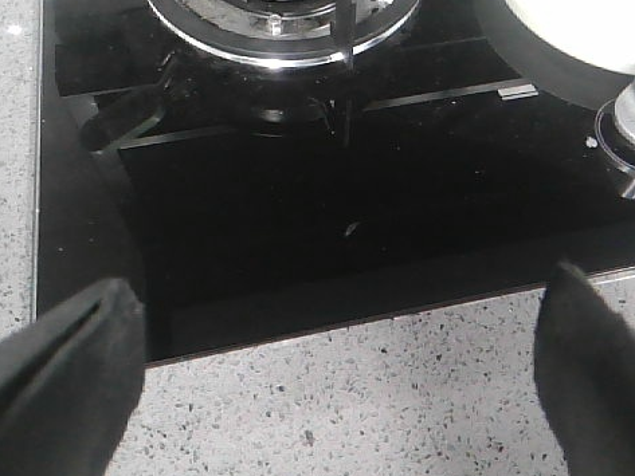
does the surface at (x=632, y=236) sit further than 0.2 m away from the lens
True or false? True
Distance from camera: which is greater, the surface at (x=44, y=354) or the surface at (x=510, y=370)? surface at (x=510, y=370)
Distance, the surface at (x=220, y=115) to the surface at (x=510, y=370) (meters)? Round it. 0.20
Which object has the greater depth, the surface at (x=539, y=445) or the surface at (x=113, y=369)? surface at (x=539, y=445)
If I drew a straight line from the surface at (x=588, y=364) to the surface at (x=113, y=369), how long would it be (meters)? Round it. 0.07
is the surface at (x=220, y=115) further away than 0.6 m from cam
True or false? False
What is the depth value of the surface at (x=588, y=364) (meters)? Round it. 0.09
